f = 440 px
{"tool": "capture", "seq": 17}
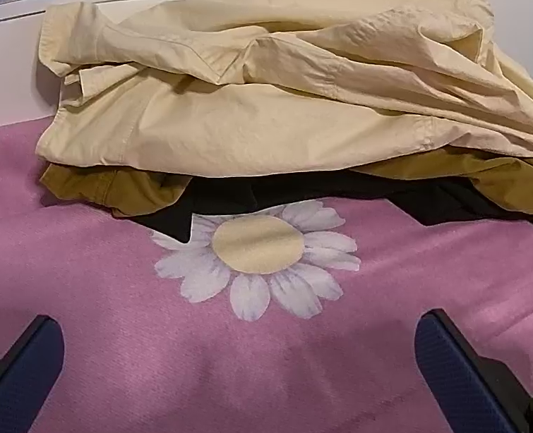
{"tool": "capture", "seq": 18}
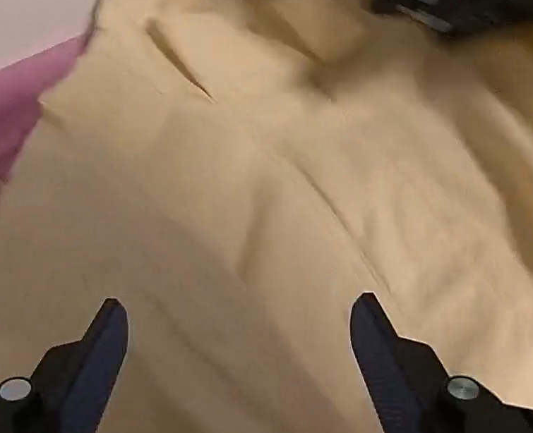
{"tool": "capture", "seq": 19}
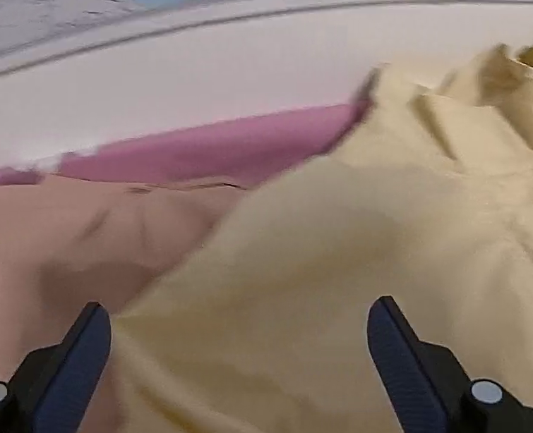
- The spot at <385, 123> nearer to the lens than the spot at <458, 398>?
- no
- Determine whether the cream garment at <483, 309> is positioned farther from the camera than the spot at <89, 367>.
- yes
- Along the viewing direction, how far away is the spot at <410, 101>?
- roughly 13.8 in
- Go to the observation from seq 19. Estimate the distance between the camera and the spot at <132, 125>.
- roughly 14.8 in
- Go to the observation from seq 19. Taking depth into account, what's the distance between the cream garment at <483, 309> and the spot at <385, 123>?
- roughly 6.6 in
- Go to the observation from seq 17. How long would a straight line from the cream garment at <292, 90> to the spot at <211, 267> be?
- roughly 2.6 in
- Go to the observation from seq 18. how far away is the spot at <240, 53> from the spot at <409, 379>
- roughly 10.2 in
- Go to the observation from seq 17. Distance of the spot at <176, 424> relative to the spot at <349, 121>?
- roughly 4.2 in
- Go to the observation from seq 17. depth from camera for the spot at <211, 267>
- roughly 5.5 in
